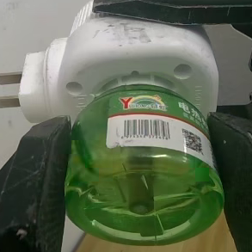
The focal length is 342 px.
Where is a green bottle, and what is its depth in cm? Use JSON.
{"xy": [145, 172], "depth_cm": 7.7}
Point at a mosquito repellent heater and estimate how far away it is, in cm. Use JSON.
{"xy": [126, 65], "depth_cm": 9.8}
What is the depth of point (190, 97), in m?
0.103
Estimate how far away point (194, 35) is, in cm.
10.0
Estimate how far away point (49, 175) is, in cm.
6.9
